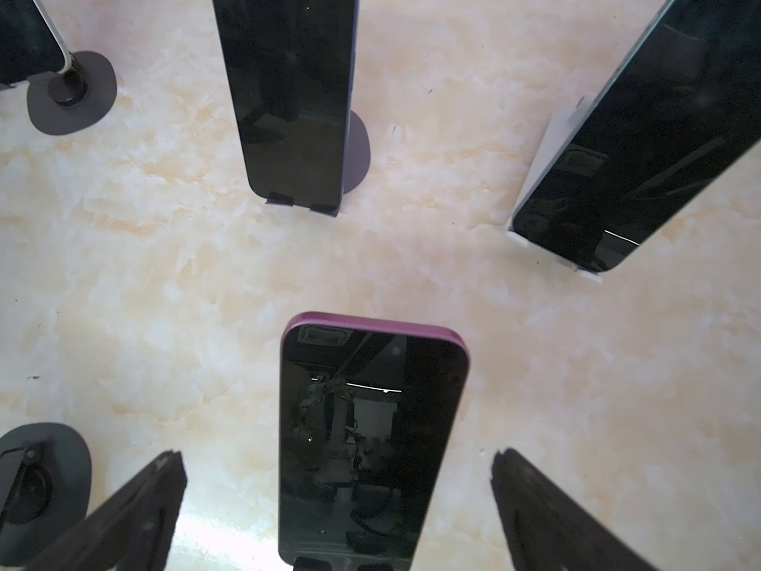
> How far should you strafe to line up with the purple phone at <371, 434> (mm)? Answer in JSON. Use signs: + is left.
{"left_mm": -16}
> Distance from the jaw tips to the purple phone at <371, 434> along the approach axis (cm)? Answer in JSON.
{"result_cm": 3}
